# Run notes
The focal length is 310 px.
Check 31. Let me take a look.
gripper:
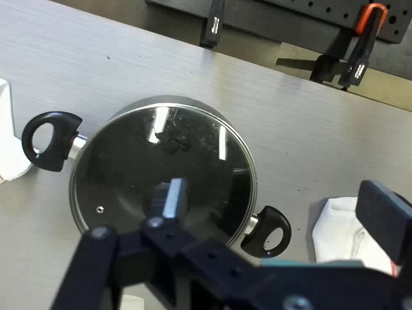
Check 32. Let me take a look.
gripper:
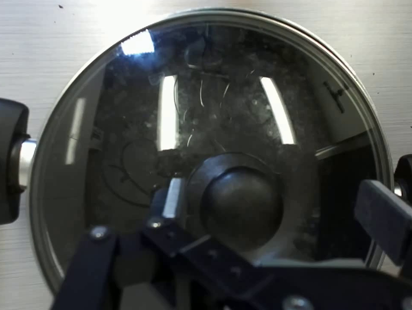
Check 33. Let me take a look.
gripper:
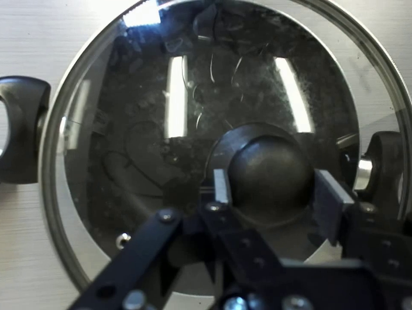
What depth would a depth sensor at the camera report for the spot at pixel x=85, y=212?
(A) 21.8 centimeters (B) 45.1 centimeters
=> A
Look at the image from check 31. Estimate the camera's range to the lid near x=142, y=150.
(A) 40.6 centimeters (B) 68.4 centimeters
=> A
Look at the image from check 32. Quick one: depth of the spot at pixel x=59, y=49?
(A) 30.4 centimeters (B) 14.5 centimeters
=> A
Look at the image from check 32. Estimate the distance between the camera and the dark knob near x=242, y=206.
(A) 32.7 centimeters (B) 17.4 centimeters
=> B
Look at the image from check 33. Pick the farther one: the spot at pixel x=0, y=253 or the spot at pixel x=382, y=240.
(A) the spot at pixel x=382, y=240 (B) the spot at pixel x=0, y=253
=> B
